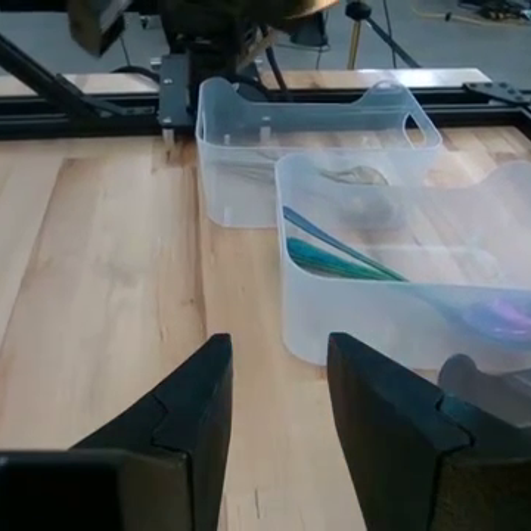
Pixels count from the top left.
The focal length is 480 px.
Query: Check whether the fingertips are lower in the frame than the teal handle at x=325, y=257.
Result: yes
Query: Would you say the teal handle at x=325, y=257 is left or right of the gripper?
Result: right
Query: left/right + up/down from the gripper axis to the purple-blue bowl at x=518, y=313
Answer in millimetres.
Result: right 144, then down 62
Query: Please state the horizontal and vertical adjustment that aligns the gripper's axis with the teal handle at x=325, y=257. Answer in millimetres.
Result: right 54, then down 70
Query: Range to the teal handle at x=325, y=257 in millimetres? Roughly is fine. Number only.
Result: 379
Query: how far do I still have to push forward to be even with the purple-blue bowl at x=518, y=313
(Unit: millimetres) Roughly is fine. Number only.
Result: 146
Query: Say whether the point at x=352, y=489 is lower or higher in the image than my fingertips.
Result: lower
